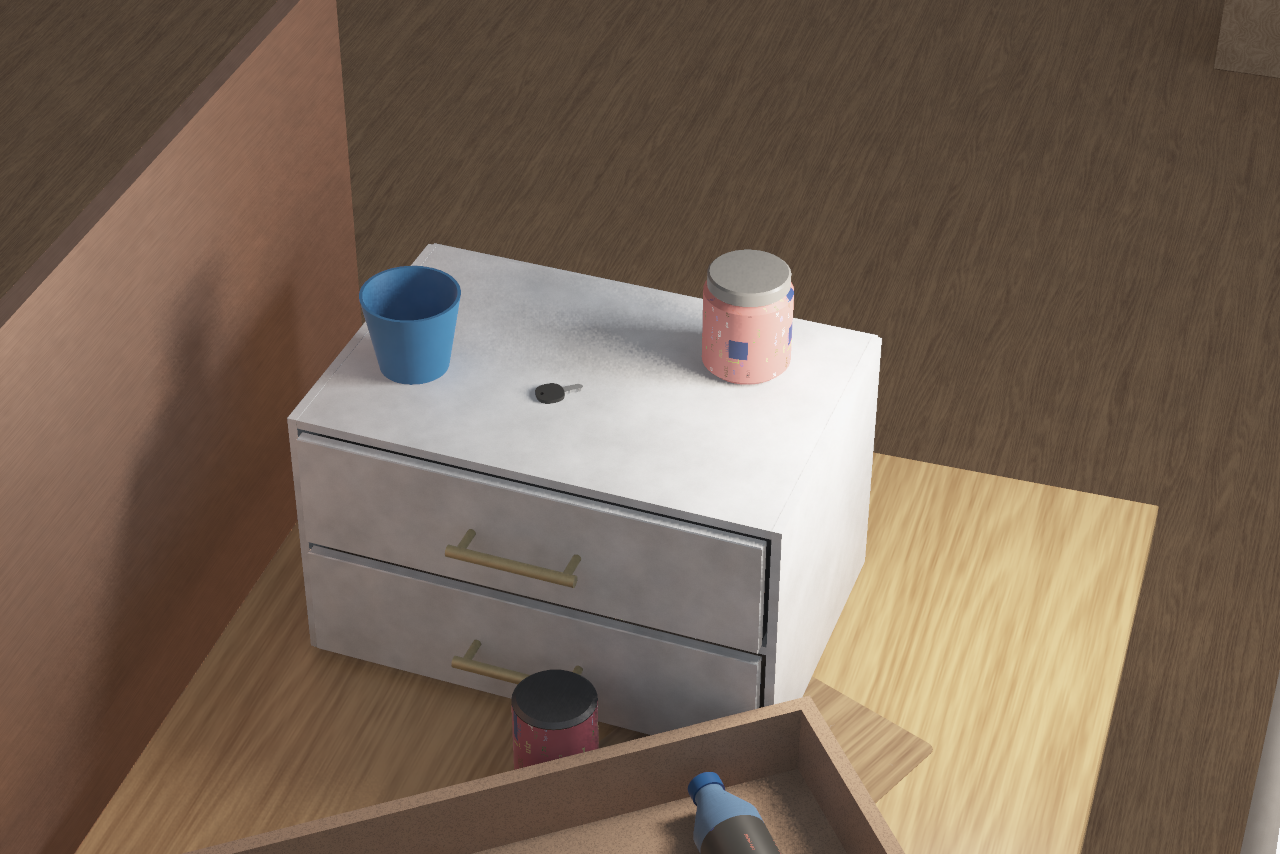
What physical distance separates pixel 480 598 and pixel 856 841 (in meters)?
0.395

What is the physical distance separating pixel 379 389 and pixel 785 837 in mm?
531

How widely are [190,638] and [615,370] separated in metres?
0.516

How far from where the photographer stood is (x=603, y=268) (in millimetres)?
4138

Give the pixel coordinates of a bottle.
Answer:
[726, 820]

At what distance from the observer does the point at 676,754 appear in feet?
6.945

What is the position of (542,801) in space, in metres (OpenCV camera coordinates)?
(-0.083, 0.319, 2.093)

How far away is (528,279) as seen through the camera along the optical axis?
2331 mm

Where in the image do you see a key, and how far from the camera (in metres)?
[554,392], 2.180 metres

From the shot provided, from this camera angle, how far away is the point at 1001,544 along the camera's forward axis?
2437 millimetres

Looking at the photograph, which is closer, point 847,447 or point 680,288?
point 847,447

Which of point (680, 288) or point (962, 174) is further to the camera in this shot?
point (962, 174)

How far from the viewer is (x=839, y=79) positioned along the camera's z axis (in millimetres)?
4659

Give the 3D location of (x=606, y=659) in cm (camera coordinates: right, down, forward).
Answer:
(-3.0, 20.5, 216.9)

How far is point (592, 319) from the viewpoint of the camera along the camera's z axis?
7.474 feet

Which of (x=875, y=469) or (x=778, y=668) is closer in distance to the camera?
(x=778, y=668)

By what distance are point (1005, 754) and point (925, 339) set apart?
1.829 meters

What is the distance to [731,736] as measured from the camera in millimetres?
2128

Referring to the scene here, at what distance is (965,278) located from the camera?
4116mm
